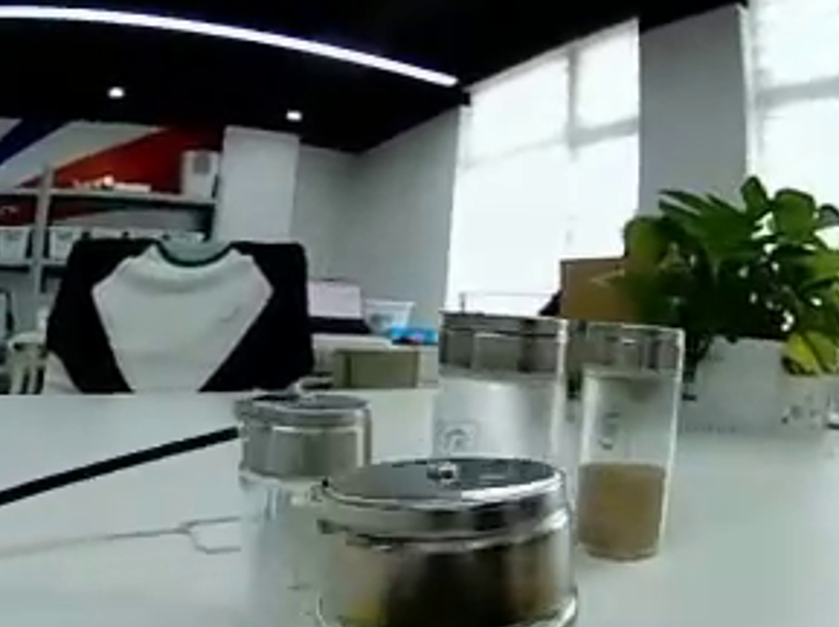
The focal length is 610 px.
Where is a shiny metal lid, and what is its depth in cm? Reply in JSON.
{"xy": [300, 436], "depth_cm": 18.4}
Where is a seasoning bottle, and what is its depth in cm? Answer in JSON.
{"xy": [448, 590], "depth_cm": 8.3}
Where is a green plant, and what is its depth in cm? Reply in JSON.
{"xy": [764, 265], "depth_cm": 73.3}
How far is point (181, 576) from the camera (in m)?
0.246
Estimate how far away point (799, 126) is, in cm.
214.0
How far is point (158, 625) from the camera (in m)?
0.200
